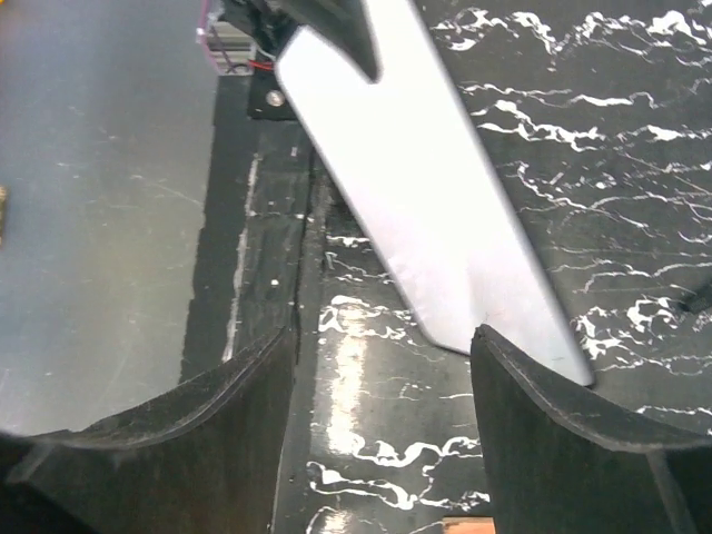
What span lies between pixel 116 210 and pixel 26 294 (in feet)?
0.48

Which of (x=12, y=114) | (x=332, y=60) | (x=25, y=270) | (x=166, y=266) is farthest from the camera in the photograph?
(x=12, y=114)

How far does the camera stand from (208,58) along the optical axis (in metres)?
0.60

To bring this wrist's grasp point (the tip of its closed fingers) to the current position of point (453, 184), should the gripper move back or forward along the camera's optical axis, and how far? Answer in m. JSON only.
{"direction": "forward", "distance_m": 0.142}

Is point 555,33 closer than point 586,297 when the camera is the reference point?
No

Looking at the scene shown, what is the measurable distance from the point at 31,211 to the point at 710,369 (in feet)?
2.53

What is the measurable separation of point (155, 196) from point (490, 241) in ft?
1.42

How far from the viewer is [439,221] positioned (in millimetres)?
318

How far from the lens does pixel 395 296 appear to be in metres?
0.50

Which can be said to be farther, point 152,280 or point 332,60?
point 152,280

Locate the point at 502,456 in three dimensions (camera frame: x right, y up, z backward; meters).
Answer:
(0.033, -0.043, -0.106)

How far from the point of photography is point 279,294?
1.745 feet

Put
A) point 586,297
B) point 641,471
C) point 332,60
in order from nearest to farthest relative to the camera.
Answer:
point 641,471 → point 332,60 → point 586,297

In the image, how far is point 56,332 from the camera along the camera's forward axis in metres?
0.58

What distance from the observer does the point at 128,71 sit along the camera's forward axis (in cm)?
62.0

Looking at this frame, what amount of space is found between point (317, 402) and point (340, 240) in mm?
171

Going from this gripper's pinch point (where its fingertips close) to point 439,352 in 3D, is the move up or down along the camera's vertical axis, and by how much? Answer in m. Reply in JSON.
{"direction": "down", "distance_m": 0.067}

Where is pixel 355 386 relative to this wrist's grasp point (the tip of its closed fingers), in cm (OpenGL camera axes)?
(-0.2, -10.4, -34.6)

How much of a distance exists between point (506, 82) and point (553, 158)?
0.10 meters

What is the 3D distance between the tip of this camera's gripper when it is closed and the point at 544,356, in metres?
0.20

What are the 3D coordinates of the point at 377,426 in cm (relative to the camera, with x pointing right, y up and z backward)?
(2.3, -16.1, -48.4)

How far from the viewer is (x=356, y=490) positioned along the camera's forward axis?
47.8cm

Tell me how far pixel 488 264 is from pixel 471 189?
52 millimetres

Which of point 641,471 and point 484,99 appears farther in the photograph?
point 484,99

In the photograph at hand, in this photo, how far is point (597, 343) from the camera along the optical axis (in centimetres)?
45.5

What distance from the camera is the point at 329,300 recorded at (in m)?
0.52

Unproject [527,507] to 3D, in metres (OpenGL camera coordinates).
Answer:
(0.032, -0.045, -0.087)
